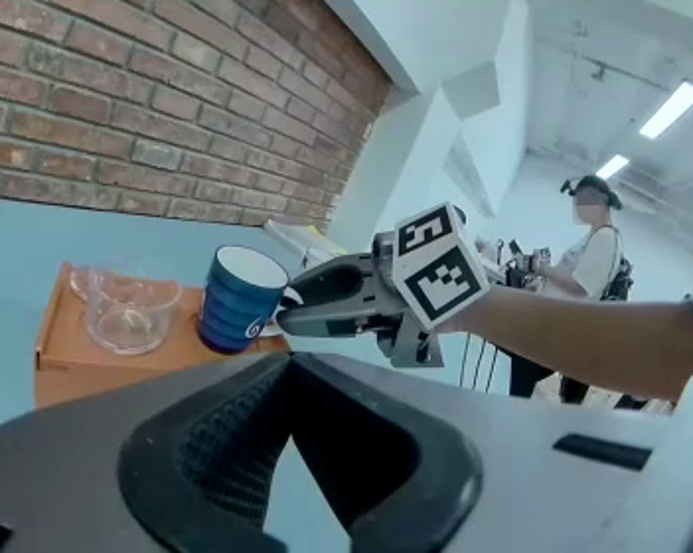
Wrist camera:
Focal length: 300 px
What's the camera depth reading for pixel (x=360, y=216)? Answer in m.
1.152 m.

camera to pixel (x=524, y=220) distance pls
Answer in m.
4.850 m.

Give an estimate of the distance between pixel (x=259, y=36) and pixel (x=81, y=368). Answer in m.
0.717 m.

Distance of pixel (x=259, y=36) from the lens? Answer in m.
0.521 m.

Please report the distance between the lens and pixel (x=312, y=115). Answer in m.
0.809 m.

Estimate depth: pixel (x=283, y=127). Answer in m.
0.745 m.

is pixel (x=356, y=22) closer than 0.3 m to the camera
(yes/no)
No.

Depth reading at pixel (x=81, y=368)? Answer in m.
0.175 m.

